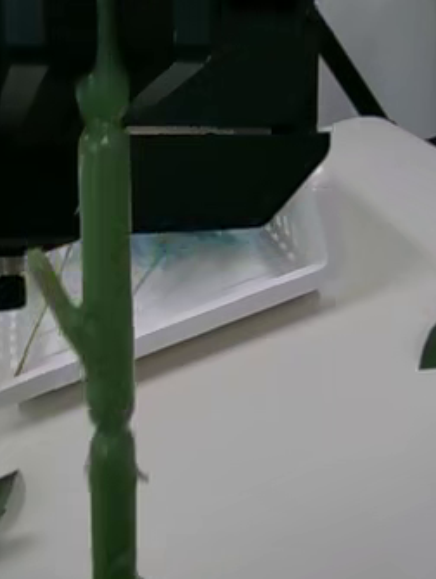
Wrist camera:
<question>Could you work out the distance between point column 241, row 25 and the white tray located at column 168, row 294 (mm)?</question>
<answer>Roughly 573mm</answer>
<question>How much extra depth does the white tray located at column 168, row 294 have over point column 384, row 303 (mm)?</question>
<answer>Roughly 94mm</answer>
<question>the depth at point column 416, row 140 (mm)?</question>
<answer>Roughly 876mm</answer>
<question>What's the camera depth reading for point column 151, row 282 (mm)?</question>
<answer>Roughly 735mm</answer>
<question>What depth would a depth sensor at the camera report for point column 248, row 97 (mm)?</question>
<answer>Roughly 141mm</answer>
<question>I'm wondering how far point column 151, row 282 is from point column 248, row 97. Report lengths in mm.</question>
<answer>Roughly 600mm</answer>
